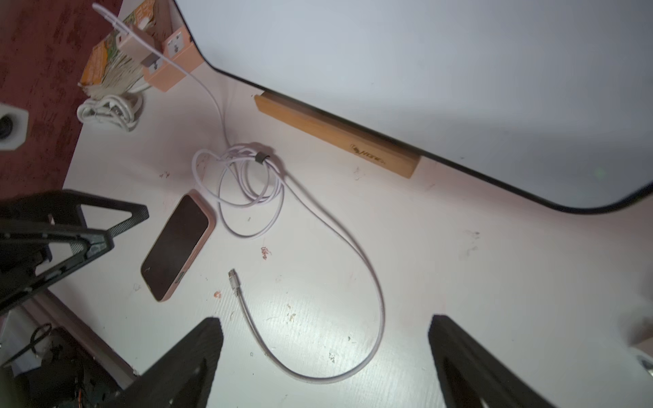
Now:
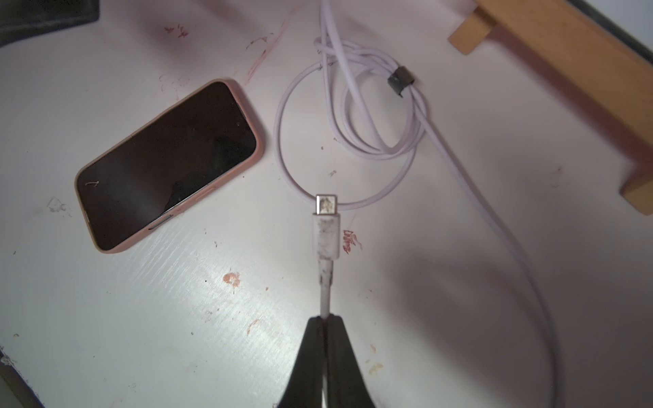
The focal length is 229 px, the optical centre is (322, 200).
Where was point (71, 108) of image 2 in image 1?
[131, 235]
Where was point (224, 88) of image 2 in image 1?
[189, 197]
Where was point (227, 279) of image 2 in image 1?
[215, 296]
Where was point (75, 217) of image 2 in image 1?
[146, 289]
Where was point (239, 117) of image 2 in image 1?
[198, 209]
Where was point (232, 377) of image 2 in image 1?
[229, 345]
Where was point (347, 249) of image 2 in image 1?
[265, 257]
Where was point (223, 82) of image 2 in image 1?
[188, 194]
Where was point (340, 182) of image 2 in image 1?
[253, 222]
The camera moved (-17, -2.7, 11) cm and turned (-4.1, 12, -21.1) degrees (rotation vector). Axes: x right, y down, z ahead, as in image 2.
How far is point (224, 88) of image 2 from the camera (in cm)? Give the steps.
Same point in image 1: (189, 197)
Lens distortion: small, but non-square pixels can throw off triangulation
Estimated depth ≈ 18.7 cm
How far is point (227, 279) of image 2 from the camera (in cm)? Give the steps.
Same point in image 1: (215, 296)
Lens distortion: small
Corrected for the turn = (215, 296) rotated by (4.1, -12, 21.1) degrees = (124, 231)
Disparity in x = 124 - 227 = -103 px
Pixels from centre = 124 - 322 = -198 px
Depth = (focal length * move right - pixels from centre * move ahead) / disparity = (229 * (-17) - (-198) * 11) / (-103) = (-3893 - (-2178)) / (-103) = -1715 / (-103) = 16.7 cm
